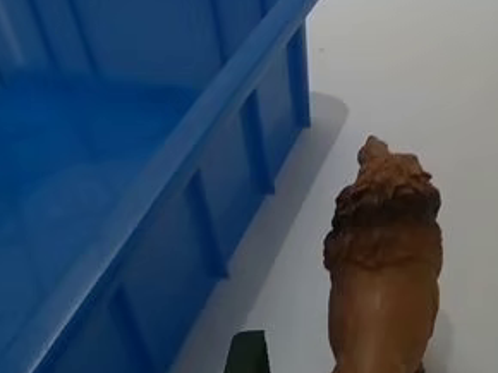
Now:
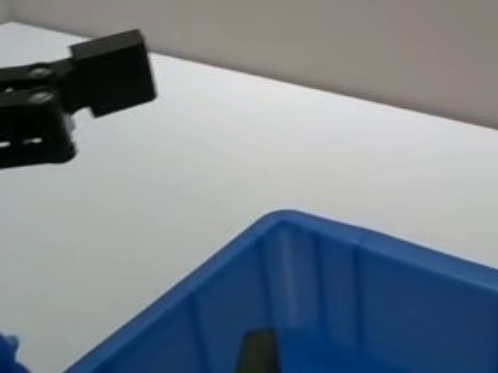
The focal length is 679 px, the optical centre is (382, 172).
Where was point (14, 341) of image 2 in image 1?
out of view
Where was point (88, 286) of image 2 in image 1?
out of view
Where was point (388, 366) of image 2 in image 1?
[123, 82]
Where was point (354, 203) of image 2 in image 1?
out of view
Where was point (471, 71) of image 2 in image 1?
out of view
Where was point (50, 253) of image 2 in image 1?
out of view
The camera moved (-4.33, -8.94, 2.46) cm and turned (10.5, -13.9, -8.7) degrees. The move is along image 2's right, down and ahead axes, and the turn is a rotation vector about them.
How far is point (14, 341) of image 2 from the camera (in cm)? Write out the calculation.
Same point in image 1: out of view, so can't triangulate
Depth by eye: about 31.5 cm
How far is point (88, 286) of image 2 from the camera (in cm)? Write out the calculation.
Same point in image 1: out of view, so can't triangulate
Depth by eye: about 40.1 cm
